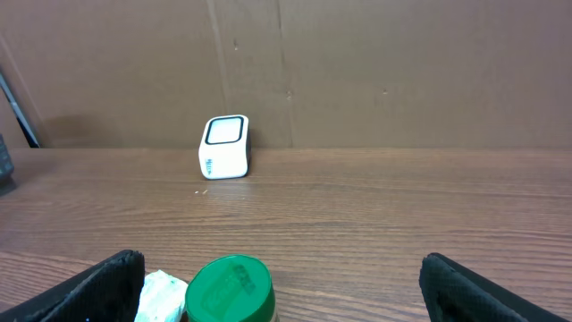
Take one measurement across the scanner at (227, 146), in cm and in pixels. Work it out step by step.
Real size ≈ 9.0 cm
Edge pixels: (199, 146), (247, 147)
Apparent size = √((247 − 199)² + (147 − 146)²) = 48 px
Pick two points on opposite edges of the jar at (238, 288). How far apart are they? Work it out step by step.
Real size ≈ 6.6 cm
Edge pixels: (187, 288), (273, 288)
Apparent size = 273 − 187 = 86 px
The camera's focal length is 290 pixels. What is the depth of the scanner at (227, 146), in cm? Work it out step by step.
Distance = focal length × real size / apparent size = 290 × 9.0 / 48 = 54.4 cm
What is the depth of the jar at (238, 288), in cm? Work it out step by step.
Distance = focal length × real size / apparent size = 290 × 6.6 / 86 = 22.3 cm
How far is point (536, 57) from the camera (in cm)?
47.1
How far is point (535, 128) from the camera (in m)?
0.52
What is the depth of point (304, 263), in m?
0.34
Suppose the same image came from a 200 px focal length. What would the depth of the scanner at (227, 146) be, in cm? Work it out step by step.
Distance = focal length × real size / apparent size = 200 × 9.0 / 48 = 37.5 cm
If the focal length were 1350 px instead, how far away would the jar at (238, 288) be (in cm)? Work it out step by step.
Distance = focal length × real size / apparent size = 1350 × 6.6 / 86 = 103.6 cm
